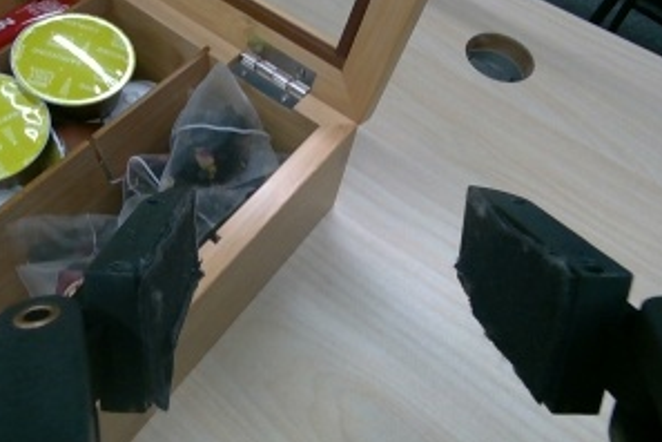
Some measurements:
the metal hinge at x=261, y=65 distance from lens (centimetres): 22.5
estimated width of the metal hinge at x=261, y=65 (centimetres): 1.9
